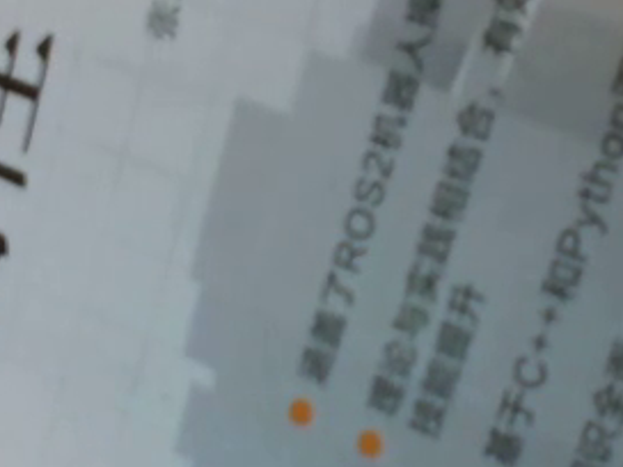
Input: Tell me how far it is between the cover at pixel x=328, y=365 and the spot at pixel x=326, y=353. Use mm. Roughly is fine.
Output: 1 mm
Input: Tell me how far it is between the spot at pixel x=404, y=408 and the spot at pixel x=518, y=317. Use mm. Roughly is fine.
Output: 15 mm
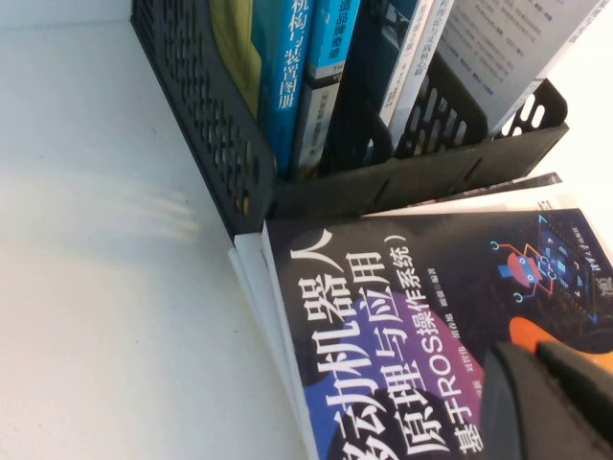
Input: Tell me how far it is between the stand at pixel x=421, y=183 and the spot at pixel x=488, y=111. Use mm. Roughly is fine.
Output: 101 mm
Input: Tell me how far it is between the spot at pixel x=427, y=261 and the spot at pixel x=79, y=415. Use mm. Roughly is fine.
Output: 225 mm
